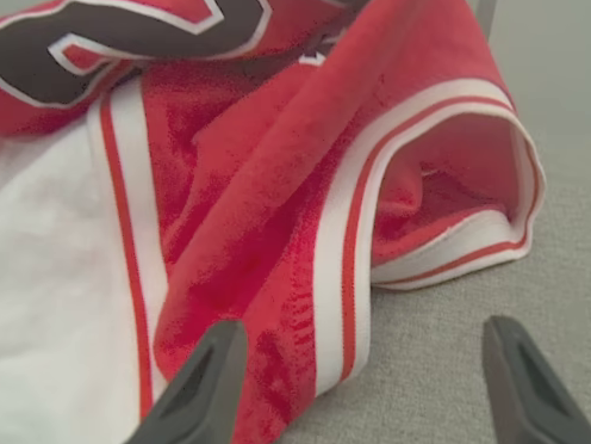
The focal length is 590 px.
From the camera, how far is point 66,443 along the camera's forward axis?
0.151 m

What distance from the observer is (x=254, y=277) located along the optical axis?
16.6 centimetres

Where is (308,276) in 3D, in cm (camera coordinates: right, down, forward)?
(0.3, 1.4, 15.2)

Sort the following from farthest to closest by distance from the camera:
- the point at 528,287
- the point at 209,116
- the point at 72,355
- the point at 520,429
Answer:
1. the point at 528,287
2. the point at 209,116
3. the point at 72,355
4. the point at 520,429

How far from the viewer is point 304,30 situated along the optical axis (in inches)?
7.08

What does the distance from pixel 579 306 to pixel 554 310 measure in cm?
1.1

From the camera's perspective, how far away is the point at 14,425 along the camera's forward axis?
154 millimetres

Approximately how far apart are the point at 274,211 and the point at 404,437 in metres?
0.073

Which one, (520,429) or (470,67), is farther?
(470,67)

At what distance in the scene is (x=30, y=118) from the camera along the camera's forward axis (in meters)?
0.183

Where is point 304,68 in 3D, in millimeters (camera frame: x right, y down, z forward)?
(3, -44, 178)

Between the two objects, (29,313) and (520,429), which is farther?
(29,313)

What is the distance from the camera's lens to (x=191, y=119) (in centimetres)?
18.4

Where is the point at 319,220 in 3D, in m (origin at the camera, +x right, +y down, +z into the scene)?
(0.007, 0.000, 0.159)

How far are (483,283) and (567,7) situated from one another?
0.479 metres

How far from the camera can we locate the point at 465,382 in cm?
17.4

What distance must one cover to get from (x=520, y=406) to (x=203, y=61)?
140 mm

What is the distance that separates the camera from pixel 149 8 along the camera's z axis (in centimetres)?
17.2

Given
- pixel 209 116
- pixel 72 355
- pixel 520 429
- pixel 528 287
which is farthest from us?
pixel 528 287

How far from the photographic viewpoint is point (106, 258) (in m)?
0.177

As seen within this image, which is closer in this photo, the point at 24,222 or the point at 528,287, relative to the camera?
the point at 24,222

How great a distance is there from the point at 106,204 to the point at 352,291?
77 millimetres

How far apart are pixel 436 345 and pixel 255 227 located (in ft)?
0.243
